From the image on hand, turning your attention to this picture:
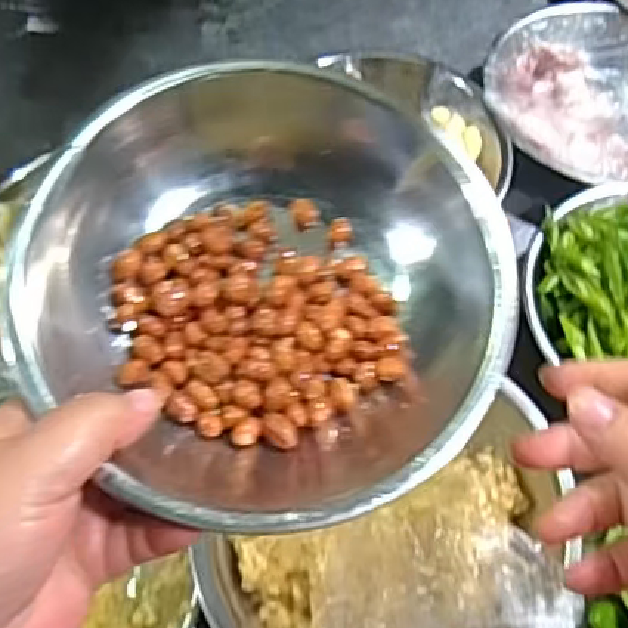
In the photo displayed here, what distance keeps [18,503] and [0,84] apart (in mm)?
508

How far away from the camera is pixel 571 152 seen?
2.009 ft

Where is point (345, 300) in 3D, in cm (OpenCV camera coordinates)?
(1.4, -0.7, 37.7)

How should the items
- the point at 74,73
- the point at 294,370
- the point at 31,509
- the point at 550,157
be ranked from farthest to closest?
the point at 74,73, the point at 550,157, the point at 294,370, the point at 31,509

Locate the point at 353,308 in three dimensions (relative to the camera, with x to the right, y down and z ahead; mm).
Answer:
(18, -4, 376)

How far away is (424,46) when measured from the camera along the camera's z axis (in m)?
0.719

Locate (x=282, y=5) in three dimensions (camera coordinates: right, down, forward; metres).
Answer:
(-0.029, -0.287, 0.765)

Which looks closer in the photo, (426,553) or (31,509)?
(31,509)

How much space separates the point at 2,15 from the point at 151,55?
14.0 centimetres

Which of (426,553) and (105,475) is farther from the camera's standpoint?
(426,553)

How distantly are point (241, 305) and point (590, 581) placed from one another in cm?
17.2

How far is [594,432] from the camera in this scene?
29.4 centimetres

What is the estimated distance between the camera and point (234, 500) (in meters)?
0.361

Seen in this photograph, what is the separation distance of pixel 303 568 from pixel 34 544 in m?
0.223

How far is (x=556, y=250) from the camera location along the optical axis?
567 mm

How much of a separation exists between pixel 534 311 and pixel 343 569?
0.656 ft

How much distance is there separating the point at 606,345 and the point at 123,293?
313 mm

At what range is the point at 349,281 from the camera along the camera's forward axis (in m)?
0.380

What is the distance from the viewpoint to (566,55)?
0.668m

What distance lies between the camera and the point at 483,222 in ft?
1.179

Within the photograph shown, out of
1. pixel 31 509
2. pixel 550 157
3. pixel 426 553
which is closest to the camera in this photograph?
pixel 31 509

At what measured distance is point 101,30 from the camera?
74.0 cm

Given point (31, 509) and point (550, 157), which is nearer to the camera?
point (31, 509)
